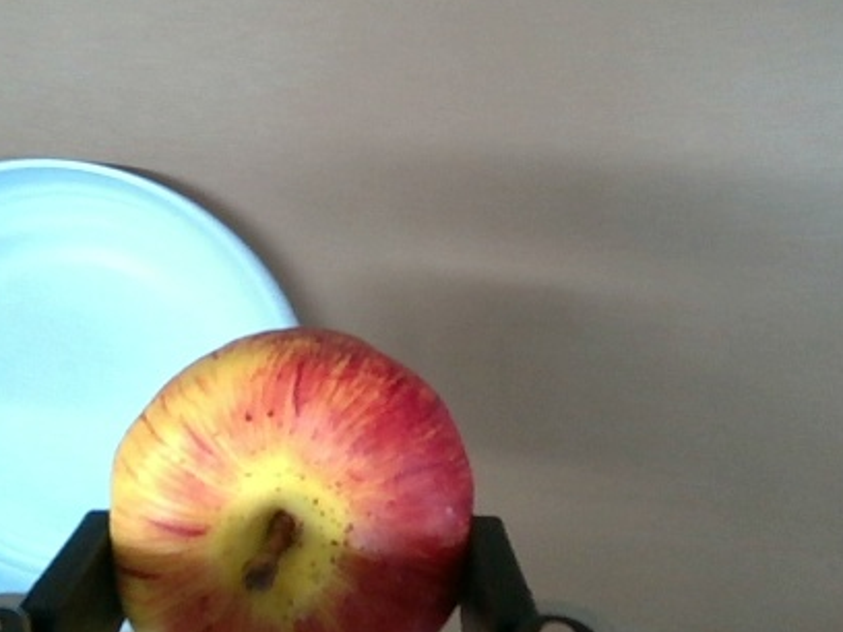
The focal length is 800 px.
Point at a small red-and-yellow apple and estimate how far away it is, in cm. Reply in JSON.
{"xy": [292, 486], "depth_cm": 13.4}
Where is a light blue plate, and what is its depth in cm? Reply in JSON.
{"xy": [13, 310], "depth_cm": 32.8}
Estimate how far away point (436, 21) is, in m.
0.311
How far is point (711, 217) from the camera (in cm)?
32.4
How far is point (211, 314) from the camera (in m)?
0.323
